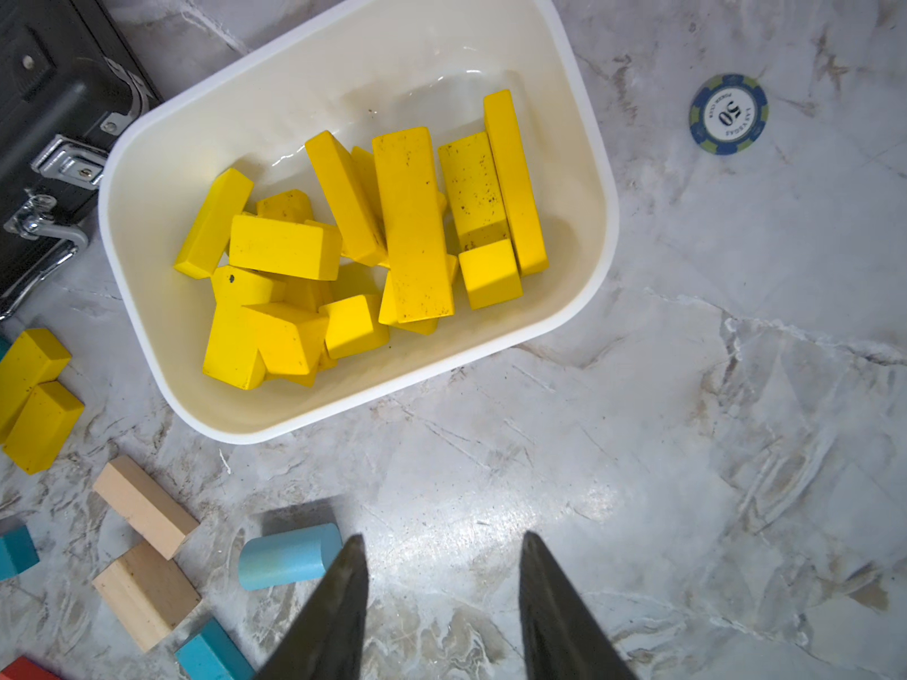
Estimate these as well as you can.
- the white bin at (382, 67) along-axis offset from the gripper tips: 18.4 centimeters
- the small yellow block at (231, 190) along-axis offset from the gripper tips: 17.2 centimeters
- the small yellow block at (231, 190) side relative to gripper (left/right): Left
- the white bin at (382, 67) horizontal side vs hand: Left
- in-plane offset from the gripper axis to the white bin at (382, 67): Left 3.6 centimeters / up 11.8 centimeters
